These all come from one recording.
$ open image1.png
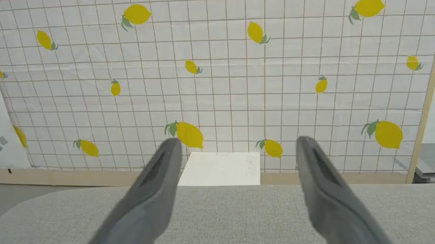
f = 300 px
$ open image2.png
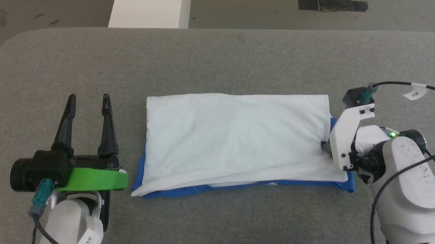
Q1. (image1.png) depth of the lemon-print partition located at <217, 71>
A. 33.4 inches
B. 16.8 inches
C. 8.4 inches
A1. A. 33.4 inches

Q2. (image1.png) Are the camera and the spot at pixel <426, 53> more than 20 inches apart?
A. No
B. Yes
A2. B. Yes

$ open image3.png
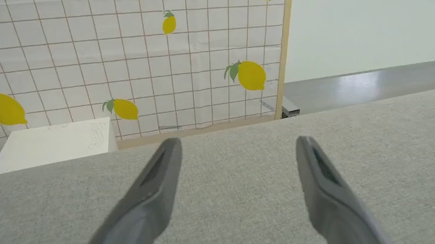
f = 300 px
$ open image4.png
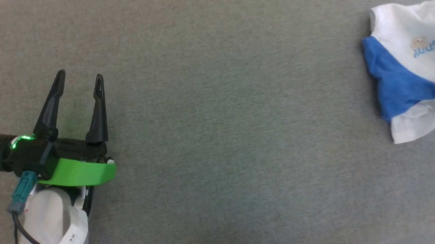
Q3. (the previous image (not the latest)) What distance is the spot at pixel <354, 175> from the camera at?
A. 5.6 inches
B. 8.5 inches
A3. B. 8.5 inches

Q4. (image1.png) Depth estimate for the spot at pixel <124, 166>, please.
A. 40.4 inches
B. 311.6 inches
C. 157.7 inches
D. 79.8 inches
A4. A. 40.4 inches

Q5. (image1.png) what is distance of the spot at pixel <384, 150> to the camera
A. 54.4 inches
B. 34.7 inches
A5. B. 34.7 inches

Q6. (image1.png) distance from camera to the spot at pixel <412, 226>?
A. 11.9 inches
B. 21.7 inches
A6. A. 11.9 inches

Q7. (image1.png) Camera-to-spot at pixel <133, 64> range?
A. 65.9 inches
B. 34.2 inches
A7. B. 34.2 inches

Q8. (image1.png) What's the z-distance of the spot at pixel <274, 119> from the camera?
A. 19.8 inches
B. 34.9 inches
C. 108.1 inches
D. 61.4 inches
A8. B. 34.9 inches

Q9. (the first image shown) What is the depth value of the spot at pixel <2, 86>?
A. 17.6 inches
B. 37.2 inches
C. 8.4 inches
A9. B. 37.2 inches

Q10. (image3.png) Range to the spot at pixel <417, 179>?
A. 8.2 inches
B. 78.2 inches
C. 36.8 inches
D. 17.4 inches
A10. A. 8.2 inches

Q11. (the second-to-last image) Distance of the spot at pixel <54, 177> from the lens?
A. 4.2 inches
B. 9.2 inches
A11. B. 9.2 inches

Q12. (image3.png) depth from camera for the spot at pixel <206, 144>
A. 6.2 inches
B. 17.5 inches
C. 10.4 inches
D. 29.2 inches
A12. C. 10.4 inches

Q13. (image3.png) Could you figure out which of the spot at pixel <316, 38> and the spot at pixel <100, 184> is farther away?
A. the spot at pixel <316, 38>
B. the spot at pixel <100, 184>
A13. A. the spot at pixel <316, 38>

